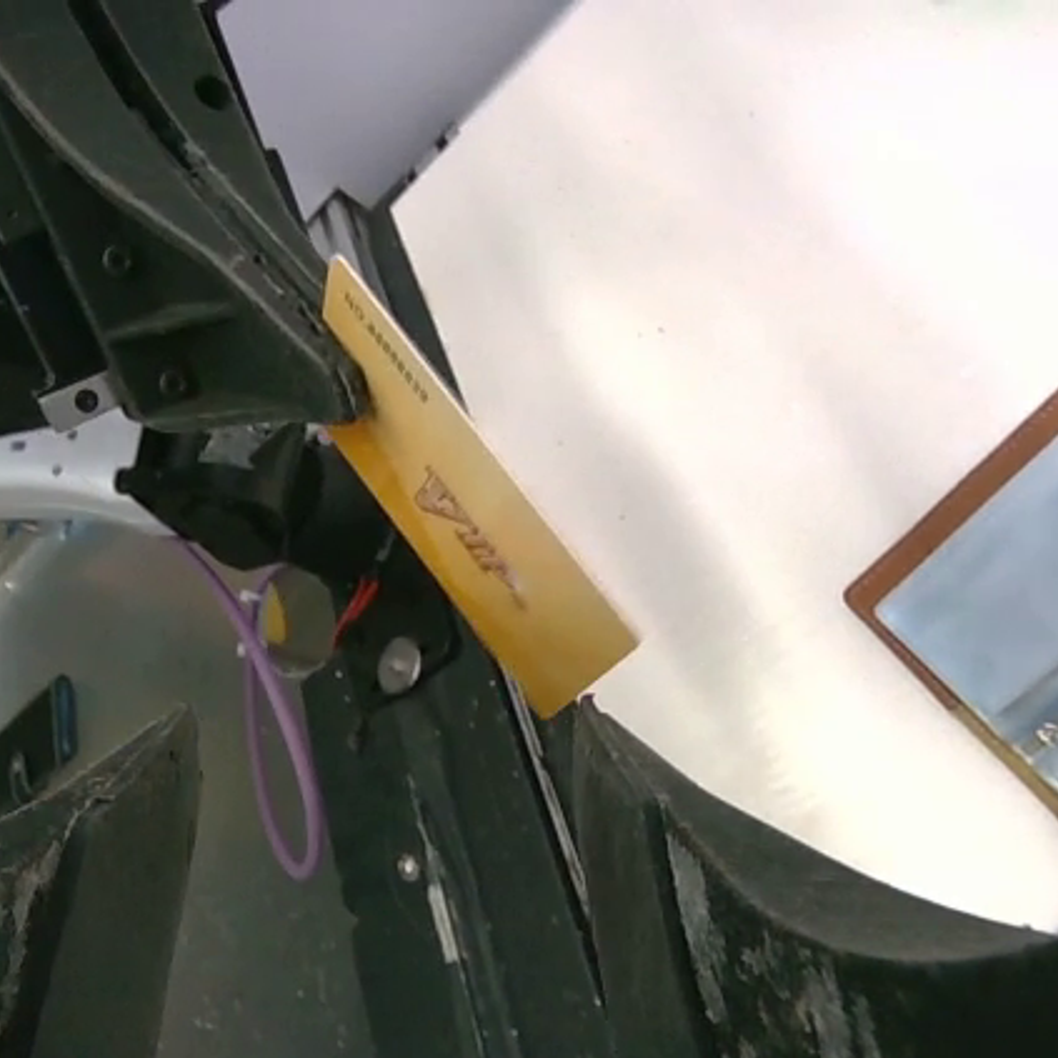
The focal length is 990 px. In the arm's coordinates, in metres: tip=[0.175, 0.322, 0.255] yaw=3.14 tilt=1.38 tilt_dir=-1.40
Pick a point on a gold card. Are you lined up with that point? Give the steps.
Gold card: pixel (421, 456)
Spot straight below the gripper: (919, 903)
Gap right in the image ≈ -0.004 m
Gap up in the image ≈ 0.059 m
Image right, in the arm's axes = (cos(yaw), sin(yaw)) = (cos(3.14), sin(3.14)) = (-1.000, 0.002)
Image up, in the arm's axes = (-sin(yaw), cos(yaw)) = (-0.002, -1.000)
Move = gap right * image right + gap up * image up = -0.004 * (-1.000, 0.002) + 0.059 * (-0.002, -1.000) = (0.004, -0.059) m
Target = tip + move = (0.175, 0.322) + (0.004, -0.059) = (0.179, 0.263) m
Distance to move = sqrt(0.004^2 + (-0.059)^2) = 0.059 m
Lined up (within 0.02 m)? 0.059 >= 0.02, so no
